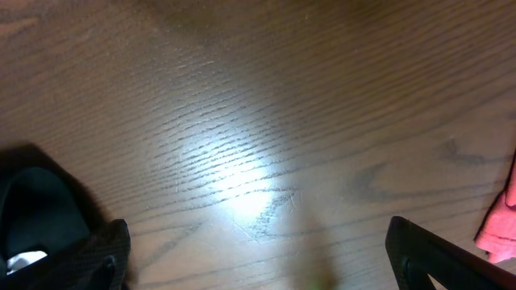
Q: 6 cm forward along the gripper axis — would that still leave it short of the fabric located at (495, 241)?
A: yes
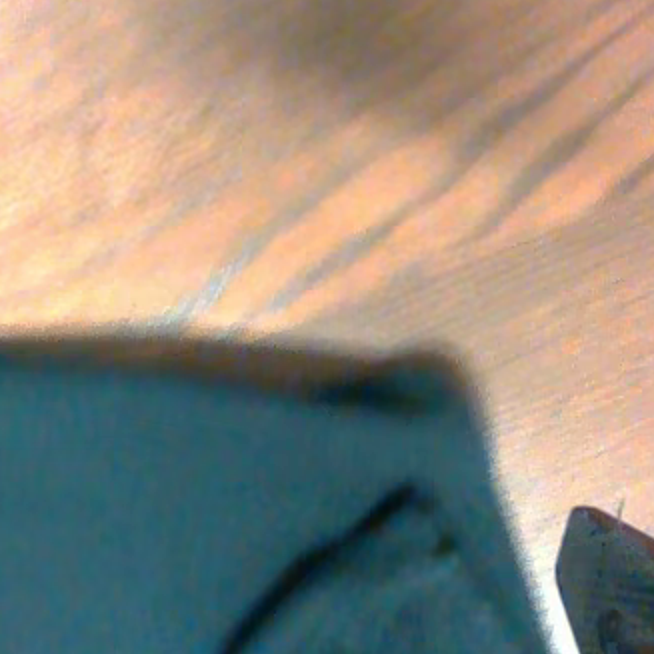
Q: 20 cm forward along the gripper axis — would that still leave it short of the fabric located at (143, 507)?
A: no
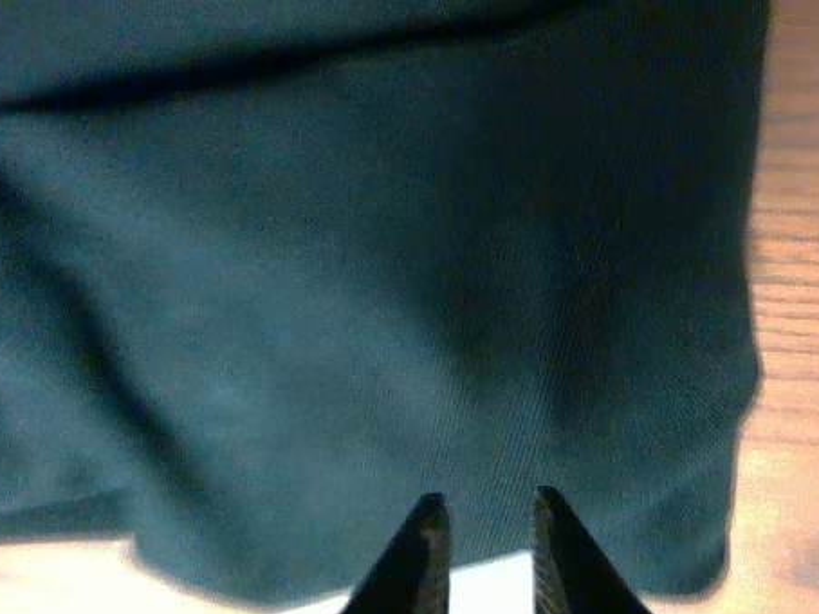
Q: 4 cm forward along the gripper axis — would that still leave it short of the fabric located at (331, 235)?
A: yes
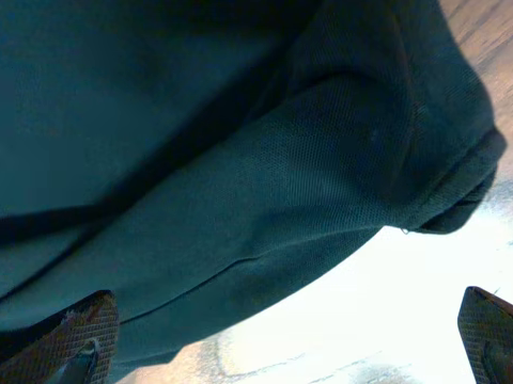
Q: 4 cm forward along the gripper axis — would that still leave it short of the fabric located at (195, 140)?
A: yes
